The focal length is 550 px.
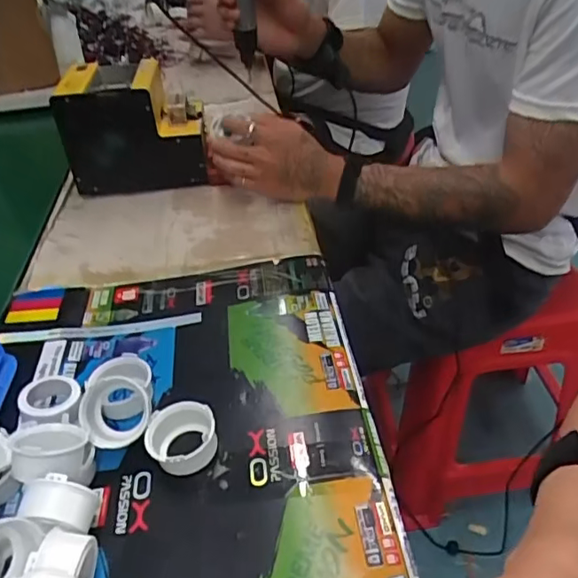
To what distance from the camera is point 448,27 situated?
67.3 centimetres

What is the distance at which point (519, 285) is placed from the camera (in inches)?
29.92

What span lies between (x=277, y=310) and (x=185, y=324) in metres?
0.095

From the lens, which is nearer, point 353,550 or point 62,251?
point 353,550

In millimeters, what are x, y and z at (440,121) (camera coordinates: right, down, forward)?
(217, -240, 789)

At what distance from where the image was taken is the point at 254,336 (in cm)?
52.8

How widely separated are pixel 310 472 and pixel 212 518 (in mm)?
77

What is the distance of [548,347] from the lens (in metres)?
0.881

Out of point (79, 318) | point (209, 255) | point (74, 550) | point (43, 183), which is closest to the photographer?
point (74, 550)

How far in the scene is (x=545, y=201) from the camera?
0.631m

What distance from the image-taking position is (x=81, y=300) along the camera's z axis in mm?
599

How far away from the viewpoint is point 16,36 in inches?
41.42

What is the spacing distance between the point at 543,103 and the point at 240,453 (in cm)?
46.0

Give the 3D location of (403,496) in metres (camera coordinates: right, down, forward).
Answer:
(0.225, 0.407, 1.074)

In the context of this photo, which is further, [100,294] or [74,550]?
[100,294]

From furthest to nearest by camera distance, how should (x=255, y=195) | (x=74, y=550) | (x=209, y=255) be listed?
(x=255, y=195) > (x=209, y=255) > (x=74, y=550)

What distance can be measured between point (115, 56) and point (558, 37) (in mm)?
1008

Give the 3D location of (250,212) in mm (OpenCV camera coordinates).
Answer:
(-50, -100, 714)

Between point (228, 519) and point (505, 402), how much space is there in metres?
1.070

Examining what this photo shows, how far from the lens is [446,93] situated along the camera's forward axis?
74.9 centimetres

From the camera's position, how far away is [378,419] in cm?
137.9

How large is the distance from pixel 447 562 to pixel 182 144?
89.3 cm

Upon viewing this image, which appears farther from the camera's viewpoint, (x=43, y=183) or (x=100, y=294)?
(x=43, y=183)
